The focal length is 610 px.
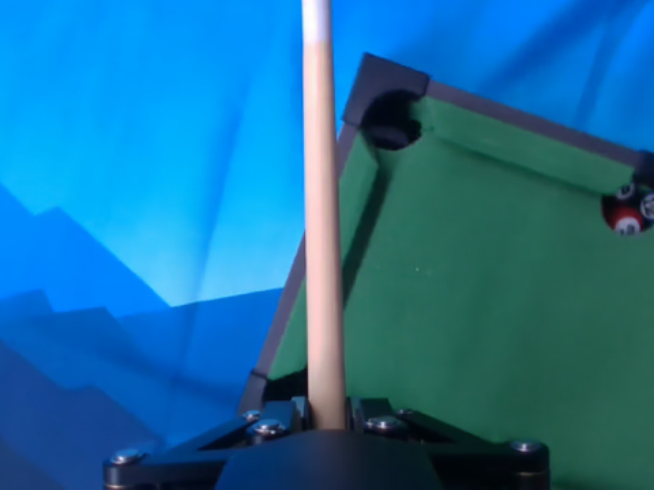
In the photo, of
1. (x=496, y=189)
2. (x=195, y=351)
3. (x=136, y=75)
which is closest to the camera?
(x=496, y=189)

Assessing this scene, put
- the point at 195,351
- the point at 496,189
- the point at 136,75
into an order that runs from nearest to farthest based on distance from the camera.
1. the point at 496,189
2. the point at 136,75
3. the point at 195,351

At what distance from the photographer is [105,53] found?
0.42m

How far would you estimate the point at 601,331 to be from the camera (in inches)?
14.47

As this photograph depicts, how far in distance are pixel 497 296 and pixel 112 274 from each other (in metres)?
0.27

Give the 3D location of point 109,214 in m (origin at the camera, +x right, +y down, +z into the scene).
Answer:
(-0.152, -0.022, 0.436)

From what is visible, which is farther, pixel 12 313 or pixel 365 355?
pixel 12 313

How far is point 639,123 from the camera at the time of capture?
39.6 centimetres

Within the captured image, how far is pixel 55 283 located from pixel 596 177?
1.200ft

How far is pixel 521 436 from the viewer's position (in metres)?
0.38

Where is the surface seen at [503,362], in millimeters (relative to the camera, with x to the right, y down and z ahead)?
(108, 72, 375)

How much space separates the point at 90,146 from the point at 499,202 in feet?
0.91

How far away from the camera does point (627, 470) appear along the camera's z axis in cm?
37.9

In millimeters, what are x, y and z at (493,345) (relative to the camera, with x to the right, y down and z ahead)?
(102, 61, 374)

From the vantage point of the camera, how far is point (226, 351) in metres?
0.44

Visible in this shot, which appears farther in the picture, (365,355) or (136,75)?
(136,75)

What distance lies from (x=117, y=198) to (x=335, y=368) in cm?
31.3

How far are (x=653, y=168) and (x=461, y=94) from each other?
111mm

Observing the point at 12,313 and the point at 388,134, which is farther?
the point at 12,313

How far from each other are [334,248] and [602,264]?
9.71 inches

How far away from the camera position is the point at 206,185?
0.43 metres

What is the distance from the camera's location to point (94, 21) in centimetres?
41.6

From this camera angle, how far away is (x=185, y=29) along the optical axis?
0.41m
